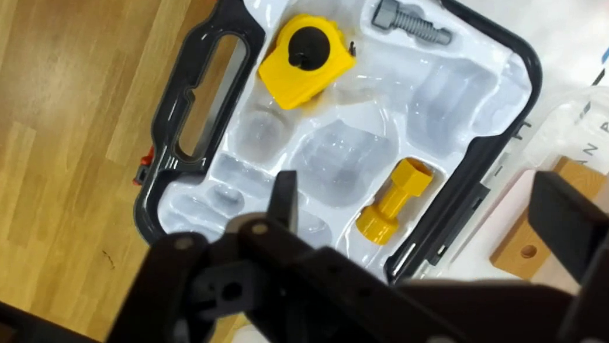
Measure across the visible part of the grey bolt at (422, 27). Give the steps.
Physical size ≈ 5.2 cm
Opposite edges: (375, 10), (452, 38)
Size in the image = √((452 − 375)² + (38 − 10)²) = 82 px
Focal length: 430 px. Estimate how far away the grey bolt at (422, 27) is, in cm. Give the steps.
Distance from the camera = focal length × physical size ÷ size in the image = 430 × 5.2 ÷ 82 = 27.3 cm
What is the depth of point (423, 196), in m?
0.314
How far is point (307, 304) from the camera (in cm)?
9.3
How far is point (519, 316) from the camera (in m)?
0.086
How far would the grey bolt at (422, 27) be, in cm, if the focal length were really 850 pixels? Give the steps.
Distance from the camera = focal length × physical size ÷ size in the image = 850 × 5.2 ÷ 82 = 53.9 cm
